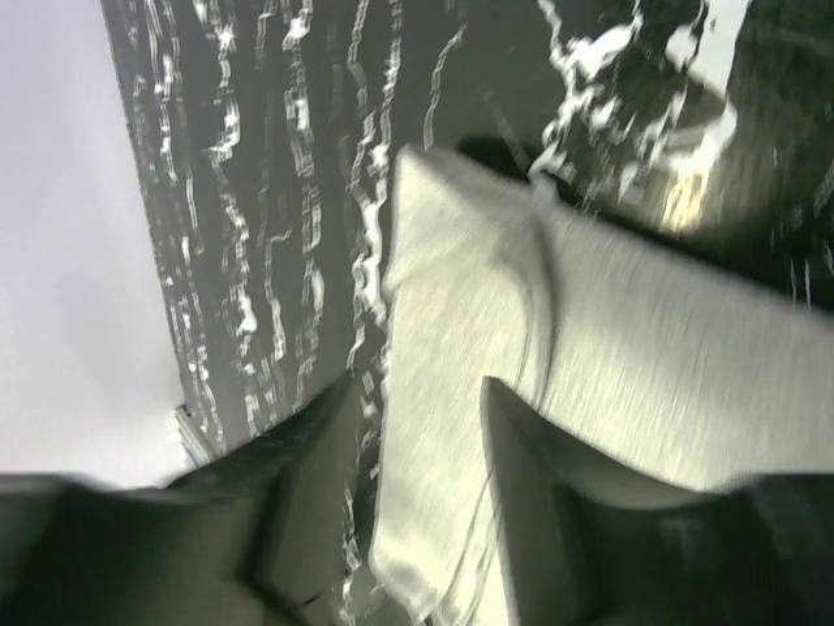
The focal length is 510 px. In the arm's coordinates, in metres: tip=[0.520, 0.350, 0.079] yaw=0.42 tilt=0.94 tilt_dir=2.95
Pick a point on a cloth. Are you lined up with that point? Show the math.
Cloth: at (679, 368)
Spot straight below the gripper: (546, 326)
Offset right in the image ≈ 0.049 m
Offset up in the image ≈ 0.001 m
Image right, in the arm's axes = (cos(yaw), sin(yaw)) = (cos(0.42), sin(0.42)) = (0.913, 0.408)
Image up, in the arm's axes = (-sin(yaw), cos(yaw)) = (-0.408, 0.913)
Move = offset right × image right + offset up × image up = 0.049 × (0.913, 0.408) + 0.001 × (-0.408, 0.913) = (0.044, 0.021) m
Target = tip + move = (0.520, 0.350) + (0.044, 0.021) = (0.564, 0.371) m
Length of the move = √(0.044² + 0.021²) = 0.049 m
Lined up (within 0.02 m)? 0.049 ≥ 0.02, so no
